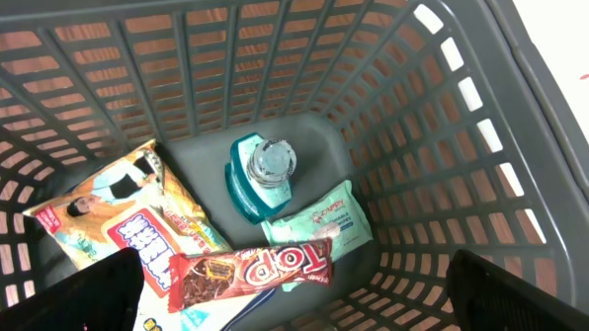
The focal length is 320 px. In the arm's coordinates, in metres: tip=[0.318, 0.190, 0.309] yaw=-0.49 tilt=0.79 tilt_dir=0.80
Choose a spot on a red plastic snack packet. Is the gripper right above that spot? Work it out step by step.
Red plastic snack packet: at (238, 273)
Going straight down, the gripper lands at: (224, 254)
Error right in the picture ≈ 0.015 m
Error up in the picture ≈ -0.018 m
Picture right, in the arm's axes = (cos(yaw), sin(yaw)) = (cos(-0.49), sin(-0.49)) = (0.882, -0.471)
Picture up, in the arm's axes = (-sin(yaw), cos(yaw)) = (0.471, 0.882)
Move = error right · picture right + error up · picture up = 0.015 · (0.882, -0.471) + (-0.018) · (0.471, 0.882) = (0.005, -0.023) m
Target = tip + move = (0.318, 0.190) + (0.005, -0.023) = (0.323, 0.167) m
Length of the move = √(0.005² + (-0.023)²) = 0.024 m
Lined up (within 0.02 m)? 0.024 ≥ 0.02, so no
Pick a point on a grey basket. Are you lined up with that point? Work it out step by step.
Grey basket: at (383, 69)
Going straight down, the gripper lands at: (224, 254)
Error right in the picture ≈ 0.134 m
Error up in the picture ≈ 0.177 m
Picture right, in the arm's axes = (cos(yaw), sin(yaw)) = (cos(-0.49), sin(-0.49)) = (0.882, -0.471)
Picture up, in the arm's axes = (-sin(yaw), cos(yaw)) = (0.471, 0.882)
Move = error right · picture right + error up · picture up = 0.134 · (0.882, -0.471) + 0.177 · (0.471, 0.882) = (0.202, 0.093) m
Target = tip + move = (0.318, 0.190) + (0.202, 0.093) = (0.520, 0.283) m
Length of the move = √(0.202² + 0.093²) = 0.222 m
Lined up (within 0.02 m)? 0.222 ≥ 0.02, so no
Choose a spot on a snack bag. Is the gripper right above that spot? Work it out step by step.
Snack bag: at (333, 218)
Going straight down, the gripper lands at: (224, 254)
Error right in the picture ≈ 0.125 m
Error up in the picture ≈ 0.042 m
Picture right, in the arm's axes = (cos(yaw), sin(yaw)) = (cos(-0.49), sin(-0.49)) = (0.882, -0.471)
Picture up, in the arm's axes = (-sin(yaw), cos(yaw)) = (0.471, 0.882)
Move = error right · picture right + error up · picture up = 0.125 · (0.882, -0.471) + 0.042 · (0.471, 0.882) = (0.130, -0.022) m
Target = tip + move = (0.318, 0.190) + (0.130, -0.022) = (0.448, 0.168) m
Length of the move = √(0.130² + (-0.022)²) = 0.132 m
Lined up (within 0.02 m)? 0.132 ≥ 0.02, so no
